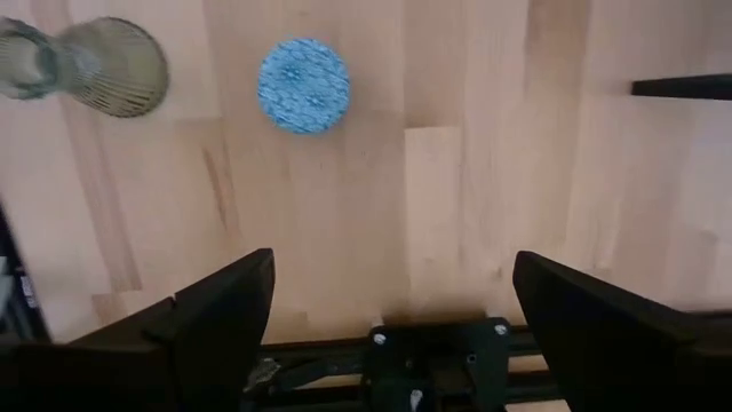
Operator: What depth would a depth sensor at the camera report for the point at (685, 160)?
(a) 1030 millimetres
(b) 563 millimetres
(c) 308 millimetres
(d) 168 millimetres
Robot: c
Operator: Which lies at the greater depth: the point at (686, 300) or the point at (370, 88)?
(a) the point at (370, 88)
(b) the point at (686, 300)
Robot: b
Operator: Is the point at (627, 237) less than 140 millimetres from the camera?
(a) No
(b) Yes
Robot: a
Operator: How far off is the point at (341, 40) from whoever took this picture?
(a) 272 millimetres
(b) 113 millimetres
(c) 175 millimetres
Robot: a
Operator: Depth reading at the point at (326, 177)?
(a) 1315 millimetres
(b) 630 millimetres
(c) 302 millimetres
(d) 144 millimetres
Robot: c
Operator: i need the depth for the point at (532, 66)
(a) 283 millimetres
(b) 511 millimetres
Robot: a
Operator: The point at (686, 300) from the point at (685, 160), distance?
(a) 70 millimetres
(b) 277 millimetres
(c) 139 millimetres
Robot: c
